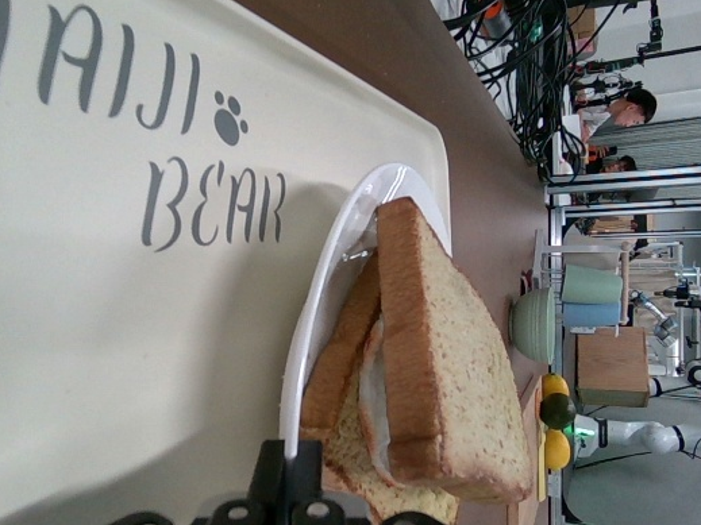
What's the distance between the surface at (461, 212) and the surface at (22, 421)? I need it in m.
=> 0.463 m
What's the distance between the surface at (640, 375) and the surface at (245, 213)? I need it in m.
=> 2.862 m
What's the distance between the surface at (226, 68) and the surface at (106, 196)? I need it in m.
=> 0.077 m
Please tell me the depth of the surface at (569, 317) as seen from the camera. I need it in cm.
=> 109.2 cm
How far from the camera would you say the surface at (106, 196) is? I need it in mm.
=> 144 mm
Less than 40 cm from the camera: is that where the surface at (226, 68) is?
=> yes
